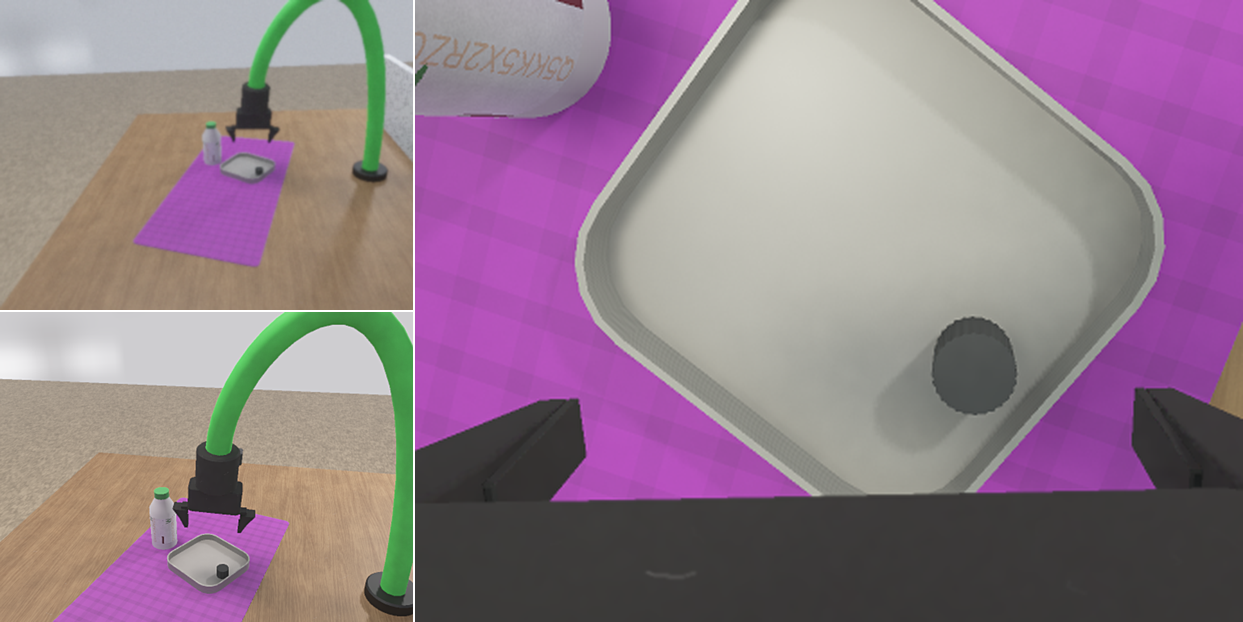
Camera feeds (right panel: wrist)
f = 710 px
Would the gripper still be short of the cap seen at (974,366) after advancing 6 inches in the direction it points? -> No
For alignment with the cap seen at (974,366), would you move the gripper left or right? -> Right
